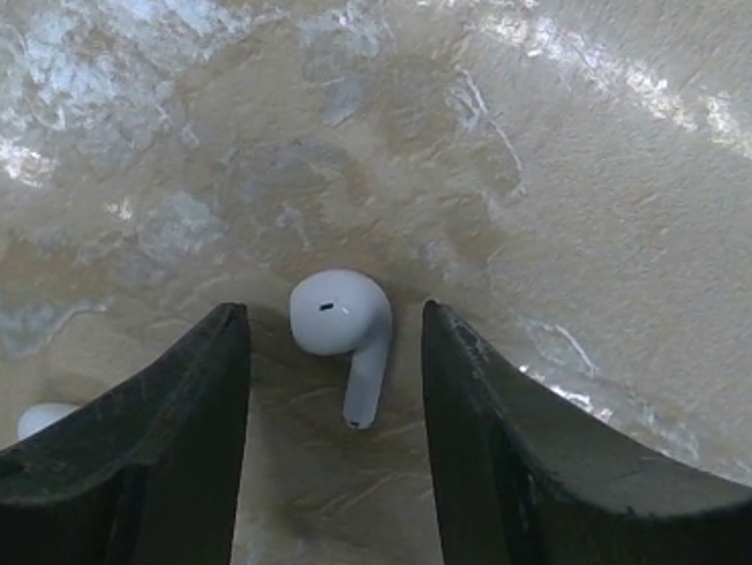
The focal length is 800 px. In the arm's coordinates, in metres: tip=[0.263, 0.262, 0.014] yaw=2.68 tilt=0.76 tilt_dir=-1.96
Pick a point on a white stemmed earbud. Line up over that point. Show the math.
White stemmed earbud: pixel (340, 314)
Spot straight below the gripper: (333, 321)
Error right in the image ≈ 0.002 m
Error up in the image ≈ 0.003 m
Image right, in the arm's axes = (cos(yaw), sin(yaw)) = (cos(2.68), sin(2.68)) = (-0.895, 0.445)
Image up, in the arm's axes = (-sin(yaw), cos(yaw)) = (-0.445, -0.895)
Move = error right × image right + error up × image up = 0.002 × (-0.895, 0.445) + 0.003 × (-0.445, -0.895) = (-0.003, -0.002) m
Target = tip + move = (0.263, 0.262) + (-0.003, -0.002) = (0.260, 0.260) m
Length of the move = √((-0.003)² + (-0.002)²) = 0.004 m
Lined up already (within 0.02 m)? 0.004 < 0.02, so yes
